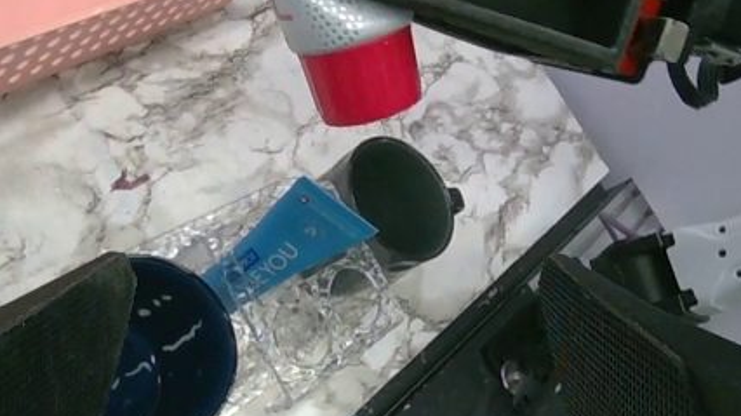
Would the blue tube located at 308,227 require a move to the left to line up with the stationary gripper? Return a boolean.

False

Would getting the red cap located at 369,82 to the blue tube located at 308,227 involve moving it closer to the camera or farther from the camera?

Farther

When the blue tube located at 308,227 is moved to the red cap located at 369,82, is the motion up or down in the image?

Up

